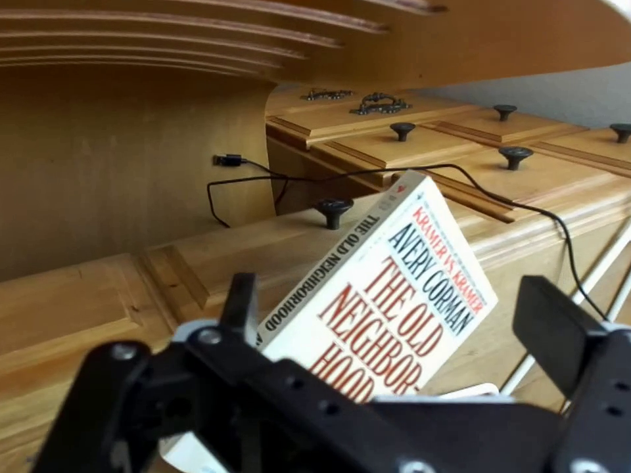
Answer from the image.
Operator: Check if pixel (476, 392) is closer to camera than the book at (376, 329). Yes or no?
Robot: No.
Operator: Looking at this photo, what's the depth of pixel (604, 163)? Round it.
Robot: Depth: 0.49 m.
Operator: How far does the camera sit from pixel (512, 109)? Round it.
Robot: Approximately 0.66 m.
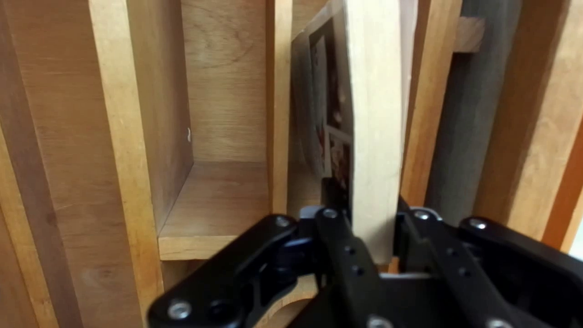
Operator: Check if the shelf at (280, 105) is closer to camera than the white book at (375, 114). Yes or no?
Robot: No.
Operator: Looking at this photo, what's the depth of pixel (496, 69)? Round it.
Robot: Depth: 0.19 m.
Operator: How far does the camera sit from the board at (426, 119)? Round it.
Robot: Approximately 0.21 m.
